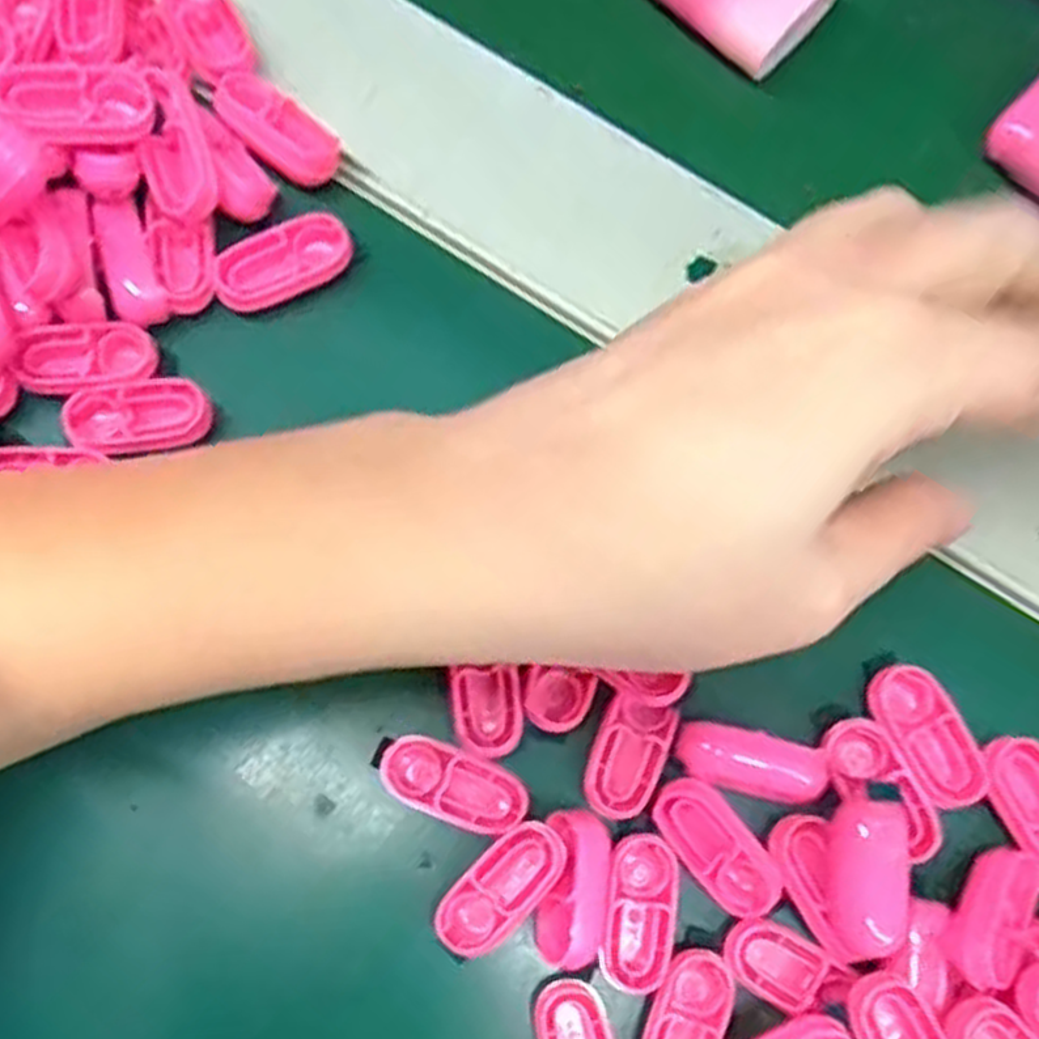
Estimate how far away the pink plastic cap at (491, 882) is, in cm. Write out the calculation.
Edges: (556, 832), (446, 949)
True size: about 3.6 cm
Size in the image = sqrt((556 - 446)^2 + (949 - 832)^2) = 161 px
Focal length: about 1040 px
Depth = focal length * true size / size in the image = 1040 * 3.6 / 161 = 23.3 cm
